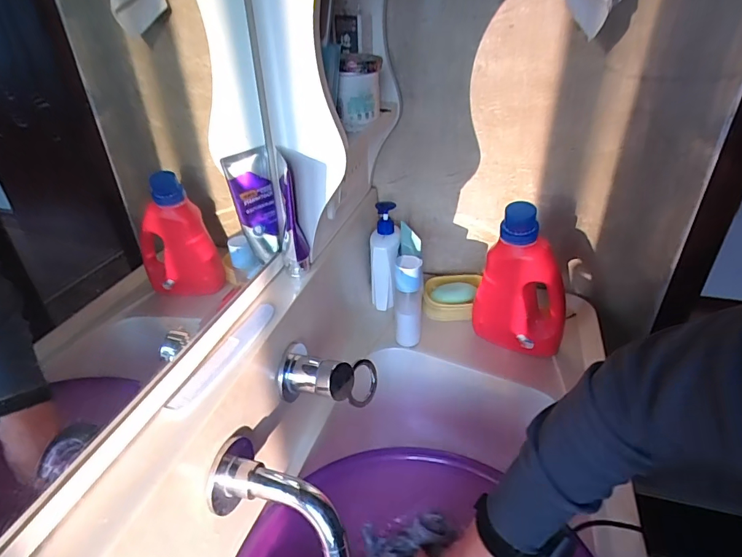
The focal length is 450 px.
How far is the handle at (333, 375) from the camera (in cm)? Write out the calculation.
Endpoints: (279, 368), (375, 392)
Physical span ≈ 12.0 cm
Apparent span = sqrt((375 - 279)^2 + (392 - 368)^2) = 99 px
Depth = focal length * physical span / apparent span = 450 * 12.0 / 99 = 54.5 cm
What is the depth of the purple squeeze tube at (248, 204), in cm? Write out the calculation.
Endpoints: (238, 153), (271, 259)
Physical span ≈ 13.7 cm
Apparent span = sqrt((271 - 238)^2 + (259 - 153)^2) = 111 px
Depth = focal length * physical span / apparent span = 450 * 13.7 / 111 = 55.5 cm
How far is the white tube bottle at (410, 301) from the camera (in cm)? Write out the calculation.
Endpoints: (409, 255), (407, 347)
Physical span ≈ 15.2 cm
Apparent span = sqrt((409 - 407)^2 + (347 - 255)^2) = 92 px
Depth = focal length * physical span / apparent span = 450 * 15.2 / 92 = 74.3 cm
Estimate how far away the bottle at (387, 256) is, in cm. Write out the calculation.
Endpoints: (384, 201), (384, 311)
Physical span ≈ 19.7 cm
Apparent span = 311 - 201 = 110 px
Depth = focal length * physical span / apparent span = 450 * 19.7 / 110 = 80.6 cm
